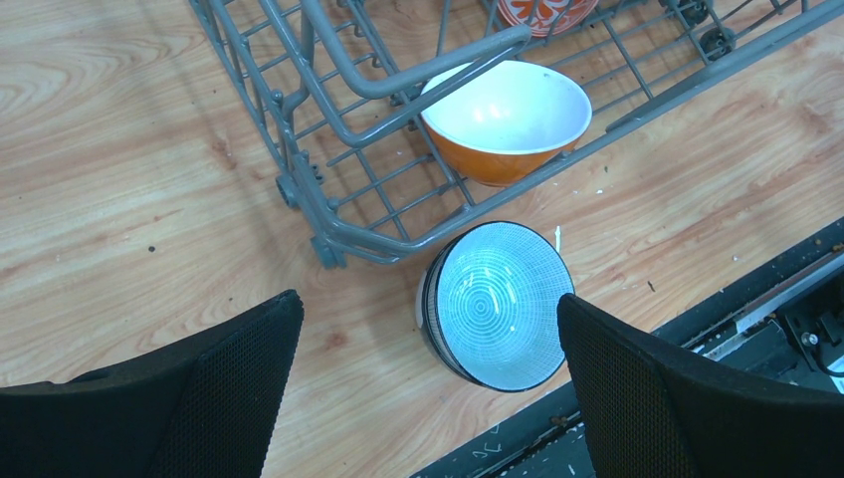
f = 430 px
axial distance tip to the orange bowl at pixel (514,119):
19.1cm
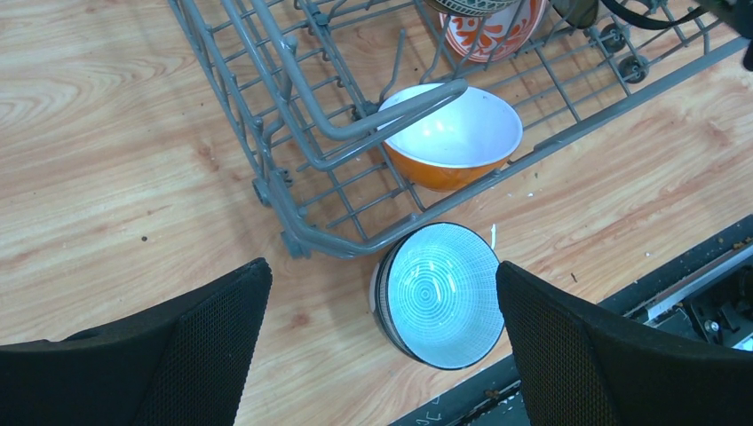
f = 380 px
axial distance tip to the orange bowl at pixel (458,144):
17.1cm
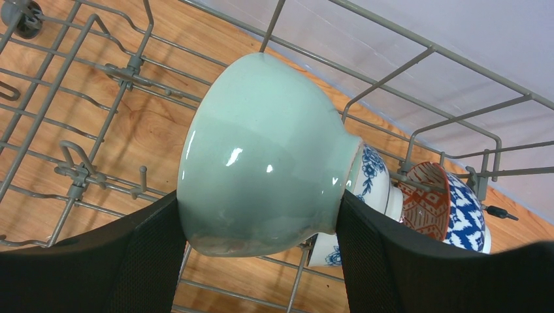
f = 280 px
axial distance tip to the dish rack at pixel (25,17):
17.5cm
